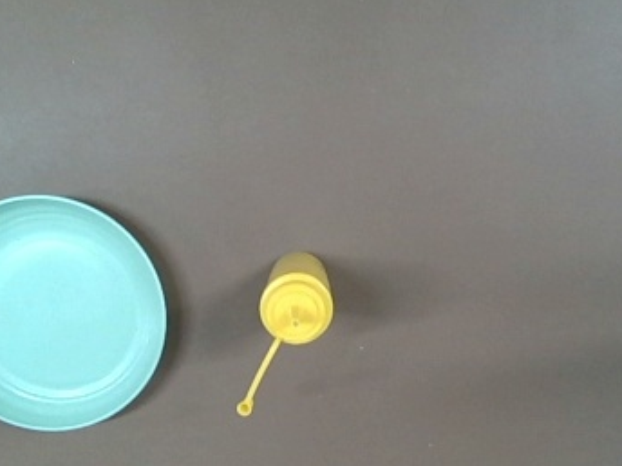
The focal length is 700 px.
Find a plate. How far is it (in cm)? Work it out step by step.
Location: (44, 291)
Edges: (45, 195), (45, 430)
Size in the image = 430 - 195 = 235 px
Real size: about 19.8 cm
Distance from the camera = focal length * real size / size in the image = 700 * 19.8 / 235 = 59.0 cm
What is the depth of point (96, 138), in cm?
57.4
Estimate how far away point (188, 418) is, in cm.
61.6
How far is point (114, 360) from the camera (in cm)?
59.7
